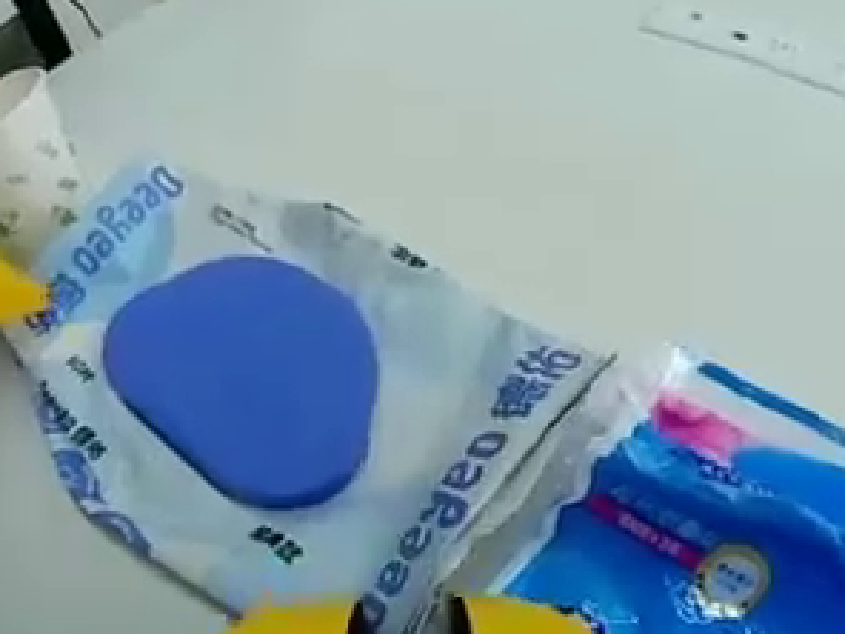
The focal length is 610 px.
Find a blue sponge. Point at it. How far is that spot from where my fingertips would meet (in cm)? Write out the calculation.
Where the fingertips would meet: pixel (438, 575), depth ~ 12.8 cm
Blue sponge: pixel (238, 358), depth ~ 18.2 cm
Ahead = object depth - fingertip depth = 18.2 - 12.8 = 5.4 cm
Right of the fingertips ~ -5.8 cm
Down from the fingertips ~ -4.6 cm
Distance = sqrt(ahead**2 + right**2 + down**2) = sqrt(5.4**2 + (-5.8)**2 + (-4.6)**2) = 9.2 cm
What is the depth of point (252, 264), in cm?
20.5
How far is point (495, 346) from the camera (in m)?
0.167
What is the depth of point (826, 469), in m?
0.131
